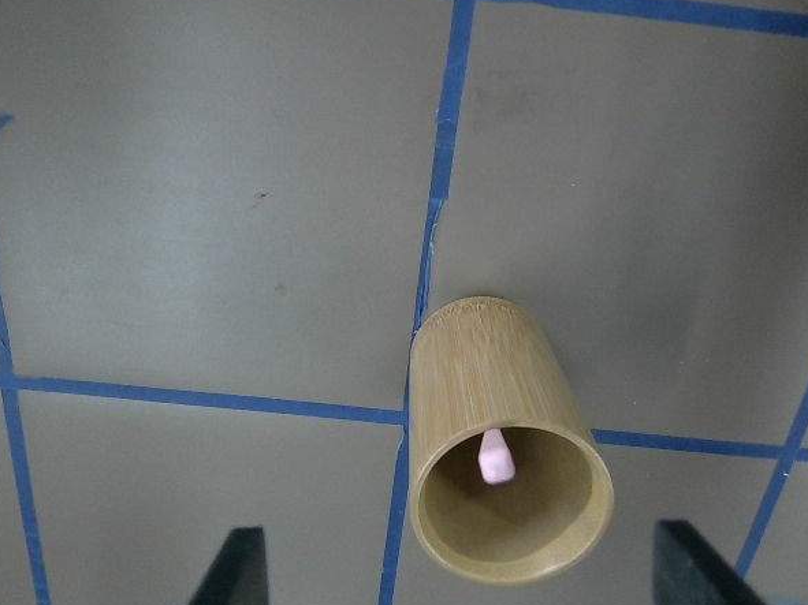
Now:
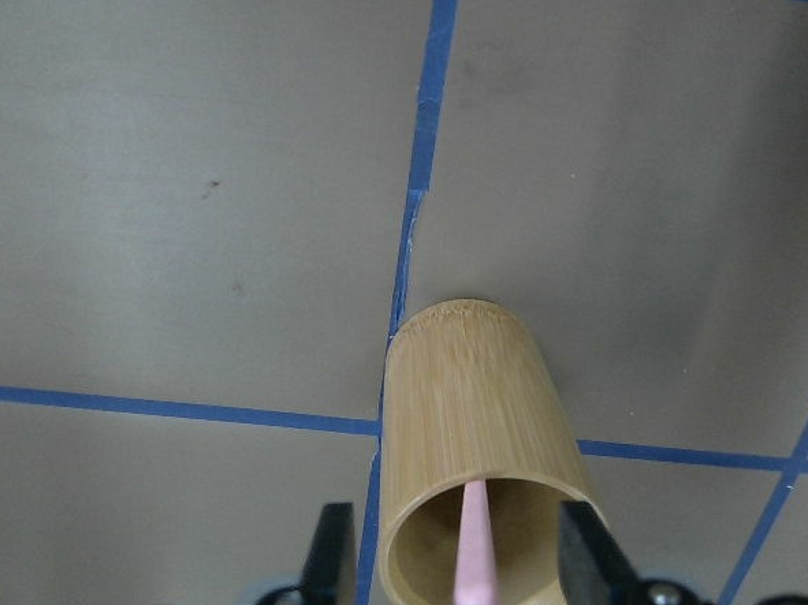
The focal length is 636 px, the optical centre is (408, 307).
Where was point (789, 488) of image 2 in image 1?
[785, 475]
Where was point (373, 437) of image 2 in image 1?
[400, 426]
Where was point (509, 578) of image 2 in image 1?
[524, 534]
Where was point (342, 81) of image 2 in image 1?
[373, 105]
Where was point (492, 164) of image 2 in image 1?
[503, 175]
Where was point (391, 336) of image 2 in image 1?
[415, 331]
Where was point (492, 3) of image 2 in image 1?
[500, 38]
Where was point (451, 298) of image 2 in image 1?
[468, 295]
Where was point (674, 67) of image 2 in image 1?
[658, 90]
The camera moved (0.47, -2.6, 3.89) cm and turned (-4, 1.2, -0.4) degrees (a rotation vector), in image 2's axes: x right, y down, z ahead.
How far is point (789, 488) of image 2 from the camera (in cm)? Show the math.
Same point in image 1: (785, 475)
Lens distortion: small
With the camera's turn undone = (785, 475) rotated by (4, -1.2, 0.4) degrees = (760, 429)
Parallax in y = 429 - 488 = -59 px
Pixels from centre = 429 - 307 = 122 px
Depth = (focal length * move down - pixels from centre * move ahead) / parallax = (636 * (-2.6) - 122 * 3.89) / (-59) = (-1653.6 - 474.58) / (-59) = -2128.18 / (-59) = 36.1 cm
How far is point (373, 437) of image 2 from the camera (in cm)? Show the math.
Same point in image 1: (400, 426)
Lens distortion: small
With the camera's turn undone = (400, 426) rotated by (4, -1.2, 0.4) degrees = (386, 381)
Parallax in y = 381 - 437 = -56 px
Pixels from centre = 381 - 307 = 74 px
Depth = (focal length * move down - pixels from centre * move ahead) / parallax = (636 * (-2.6) - 74 * 3.89) / (-56) = (-1653.6 - 287.86) / (-56) = -1941.46 / (-56) = 34.7 cm
